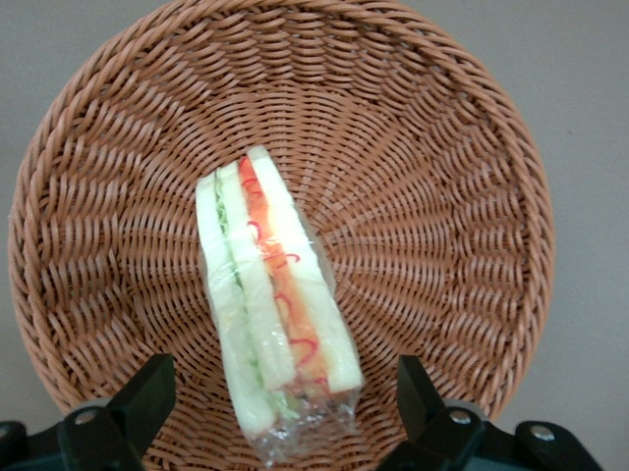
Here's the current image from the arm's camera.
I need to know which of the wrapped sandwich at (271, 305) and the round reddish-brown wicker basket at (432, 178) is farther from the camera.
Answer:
The round reddish-brown wicker basket
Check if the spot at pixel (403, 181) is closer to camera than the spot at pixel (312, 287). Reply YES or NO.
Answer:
NO
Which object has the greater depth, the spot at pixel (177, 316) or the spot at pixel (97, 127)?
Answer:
The spot at pixel (177, 316)
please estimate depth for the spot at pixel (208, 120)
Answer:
Roughly 9.4 inches
